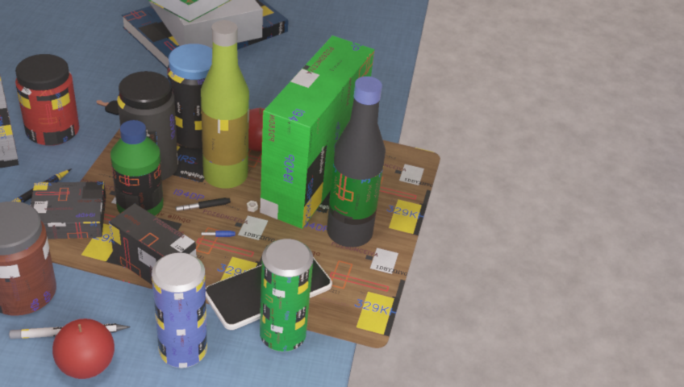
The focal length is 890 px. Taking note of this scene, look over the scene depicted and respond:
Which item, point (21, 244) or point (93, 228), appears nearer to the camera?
point (21, 244)

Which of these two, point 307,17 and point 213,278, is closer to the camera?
point 213,278

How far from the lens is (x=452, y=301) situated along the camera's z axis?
2.054m

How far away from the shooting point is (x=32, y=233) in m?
0.943

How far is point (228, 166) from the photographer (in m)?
1.158

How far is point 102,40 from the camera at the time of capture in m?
1.415

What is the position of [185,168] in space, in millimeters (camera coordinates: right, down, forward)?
(-213, -34, 1206)

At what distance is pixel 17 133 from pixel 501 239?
1.313 metres

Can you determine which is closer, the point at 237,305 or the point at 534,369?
the point at 237,305

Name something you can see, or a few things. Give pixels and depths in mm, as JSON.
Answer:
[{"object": "can", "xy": [285, 294], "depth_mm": 924}, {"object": "jar", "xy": [153, 111], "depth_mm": 1098}, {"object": "box", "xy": [71, 208], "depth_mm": 1093}]

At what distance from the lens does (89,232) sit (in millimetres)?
1089

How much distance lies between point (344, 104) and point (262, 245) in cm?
20.4

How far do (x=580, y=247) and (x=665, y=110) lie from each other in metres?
0.715

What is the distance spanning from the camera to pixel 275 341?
0.979 meters

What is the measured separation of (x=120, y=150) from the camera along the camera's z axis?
3.502 feet

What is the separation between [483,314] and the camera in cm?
203.1

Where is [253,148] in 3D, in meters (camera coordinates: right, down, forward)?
(-0.122, -0.062, 1.223)

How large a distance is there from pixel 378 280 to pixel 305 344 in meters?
0.133
